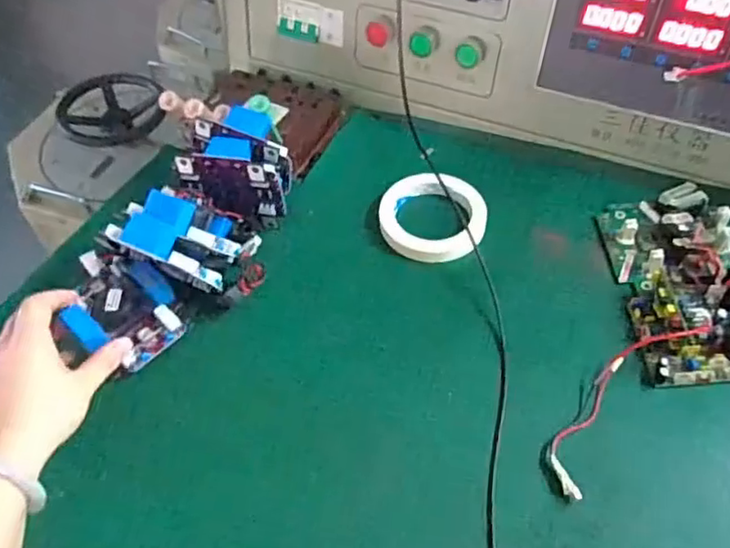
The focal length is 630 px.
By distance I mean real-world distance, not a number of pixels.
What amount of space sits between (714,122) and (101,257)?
0.578 m

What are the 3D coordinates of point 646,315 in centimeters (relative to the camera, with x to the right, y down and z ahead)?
(24.5, 3.6, 53.6)

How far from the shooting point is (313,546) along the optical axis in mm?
531

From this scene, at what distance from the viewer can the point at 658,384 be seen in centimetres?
50.2

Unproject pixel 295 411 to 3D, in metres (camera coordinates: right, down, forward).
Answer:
(-0.062, 0.124, 0.575)

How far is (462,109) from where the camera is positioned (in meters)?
0.684

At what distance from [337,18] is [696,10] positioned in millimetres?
362

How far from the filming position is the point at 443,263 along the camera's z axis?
0.589m

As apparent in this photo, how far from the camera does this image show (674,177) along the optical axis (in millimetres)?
617

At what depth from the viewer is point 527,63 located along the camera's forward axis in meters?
0.626

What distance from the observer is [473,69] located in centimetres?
65.6

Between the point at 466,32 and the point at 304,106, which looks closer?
the point at 466,32

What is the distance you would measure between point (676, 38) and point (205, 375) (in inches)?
20.51

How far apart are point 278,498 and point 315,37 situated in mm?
489

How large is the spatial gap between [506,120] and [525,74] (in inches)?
2.15

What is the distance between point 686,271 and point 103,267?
1.724 feet

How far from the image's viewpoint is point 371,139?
2.302ft

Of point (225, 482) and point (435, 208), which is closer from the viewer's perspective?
point (225, 482)

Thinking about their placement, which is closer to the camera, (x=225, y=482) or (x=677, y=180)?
(x=225, y=482)

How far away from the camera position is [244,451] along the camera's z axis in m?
0.561

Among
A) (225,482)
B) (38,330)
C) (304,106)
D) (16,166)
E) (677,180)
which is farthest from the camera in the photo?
(16,166)

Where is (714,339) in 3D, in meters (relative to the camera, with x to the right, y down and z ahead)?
(0.295, 0.055, 0.515)

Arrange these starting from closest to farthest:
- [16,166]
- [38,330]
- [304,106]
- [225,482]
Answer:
[38,330] < [225,482] < [304,106] < [16,166]
